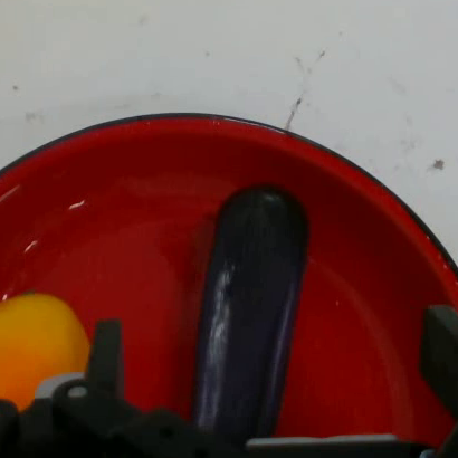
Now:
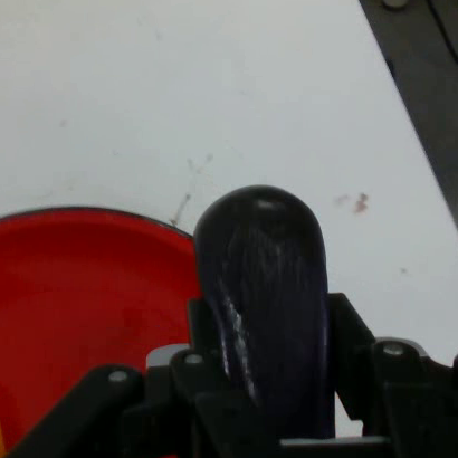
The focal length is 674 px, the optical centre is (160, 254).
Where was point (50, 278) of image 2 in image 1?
[144, 199]
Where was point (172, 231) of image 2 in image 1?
[296, 137]
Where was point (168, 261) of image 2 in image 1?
[291, 174]
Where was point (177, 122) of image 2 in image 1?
[278, 14]
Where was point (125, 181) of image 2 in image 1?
[222, 85]
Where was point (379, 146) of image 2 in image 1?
out of view
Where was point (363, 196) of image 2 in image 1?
out of view
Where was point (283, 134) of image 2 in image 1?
[408, 25]
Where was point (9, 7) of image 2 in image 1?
out of view
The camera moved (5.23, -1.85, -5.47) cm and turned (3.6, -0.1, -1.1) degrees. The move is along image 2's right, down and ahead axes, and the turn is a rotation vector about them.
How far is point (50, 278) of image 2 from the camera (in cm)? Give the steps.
Same point in image 1: (144, 199)
Lens distortion: small
With the camera's turn undone = (144, 199) rotated by (-3.6, 0.1, 1.1) degrees = (146, 241)
Shift in x = 146 - 50 = 96 px
Pixels from centre = 146 - 160 = -14 px
Depth = (focal length * move right - pixels from centre * move ahead) / shift = (674 * 5.23 - (-14) * (-5.47)) / 96 = (3525.02 - 76.58) / 96 = 3448.44 / 96 = 35.9 cm
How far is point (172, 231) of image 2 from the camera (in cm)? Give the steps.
Same point in image 1: (296, 137)
Lens distortion: small
With the camera's turn undone = (296, 137) rotated by (-3.6, 0.1, 1.1) degrees = (298, 183)
Shift in x = 298 - 172 = 126 px
Pixels from centre = 298 - 160 = 138 px
Depth = (focal length * move right - pixels from centre * move ahead) / shift = (674 * 5.23 - 138 * (-5.47)) / 126 = (3525.02 - (-754.86)) / 126 = 4279.88 / 126 = 34.0 cm
